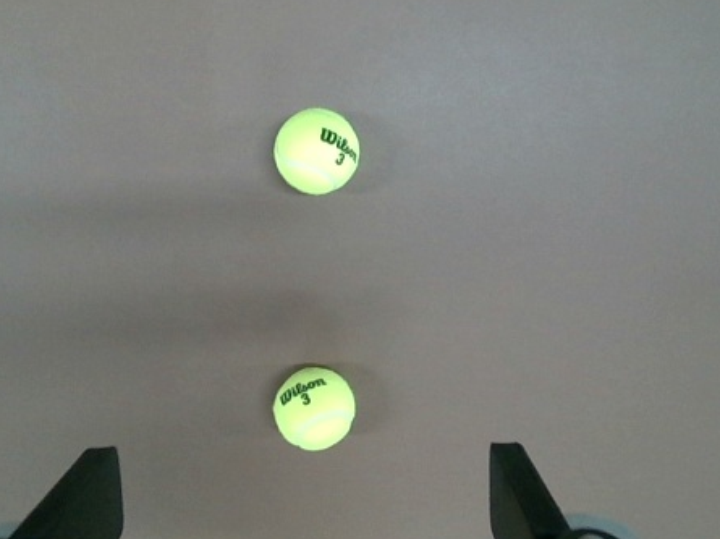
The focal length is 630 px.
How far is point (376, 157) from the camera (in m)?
0.534
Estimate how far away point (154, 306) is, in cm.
55.3
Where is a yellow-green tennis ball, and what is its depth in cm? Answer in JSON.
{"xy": [316, 144], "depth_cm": 47.3}
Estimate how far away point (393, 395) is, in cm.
56.4
